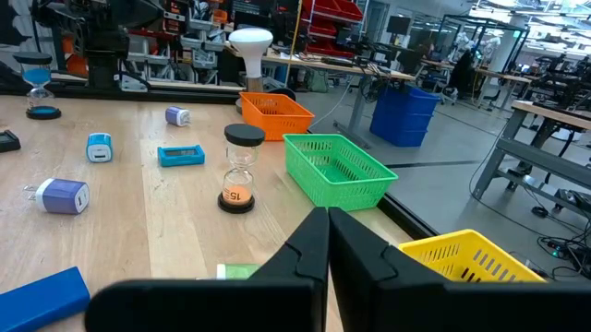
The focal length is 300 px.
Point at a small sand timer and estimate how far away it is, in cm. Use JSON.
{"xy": [245, 136], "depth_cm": 33.1}
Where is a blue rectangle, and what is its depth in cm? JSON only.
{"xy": [52, 299], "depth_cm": 21.6}
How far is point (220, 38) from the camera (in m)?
2.29
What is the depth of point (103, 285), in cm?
25.4
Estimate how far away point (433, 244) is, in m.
0.30
